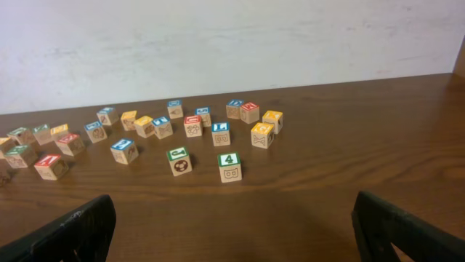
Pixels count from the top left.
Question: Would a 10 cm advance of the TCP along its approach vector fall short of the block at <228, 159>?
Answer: yes

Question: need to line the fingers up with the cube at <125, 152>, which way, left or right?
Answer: For the cube at <125, 152>, it's left.

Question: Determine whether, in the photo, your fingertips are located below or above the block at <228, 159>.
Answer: The fingertips appear below the block at <228, 159> in the photo.

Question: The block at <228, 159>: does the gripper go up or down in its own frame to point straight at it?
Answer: It's down in the gripper's frame.

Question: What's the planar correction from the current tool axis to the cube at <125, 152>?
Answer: Shift 17.6 cm to the left and 12.5 cm down.

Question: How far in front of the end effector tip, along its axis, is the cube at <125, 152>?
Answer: Close to 26.7 cm.

